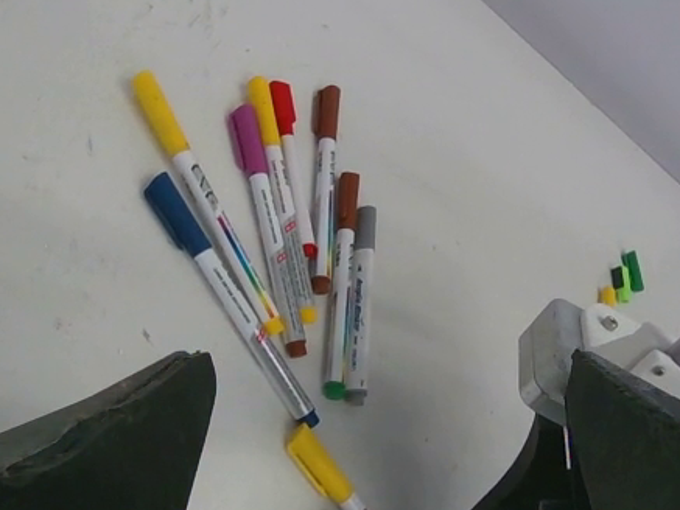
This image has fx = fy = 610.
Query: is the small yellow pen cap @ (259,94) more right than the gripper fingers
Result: No
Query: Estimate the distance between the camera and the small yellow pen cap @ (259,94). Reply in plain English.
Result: Estimated at 34.0 centimeters.
